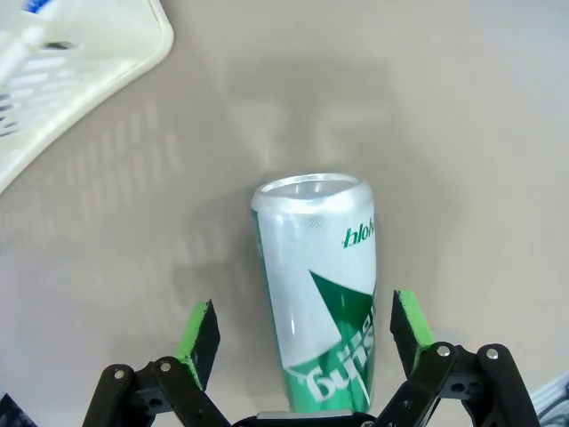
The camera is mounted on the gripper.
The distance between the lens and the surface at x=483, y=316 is 18.1 centimetres.
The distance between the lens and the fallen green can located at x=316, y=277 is 12.0 centimetres.
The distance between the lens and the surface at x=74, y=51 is 8.6 centimetres.
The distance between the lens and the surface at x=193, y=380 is 9.0 centimetres.
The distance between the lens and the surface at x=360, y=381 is 14.1 centimetres.
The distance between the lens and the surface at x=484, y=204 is 16.0 centimetres.
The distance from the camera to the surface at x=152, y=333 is 19.4 centimetres.
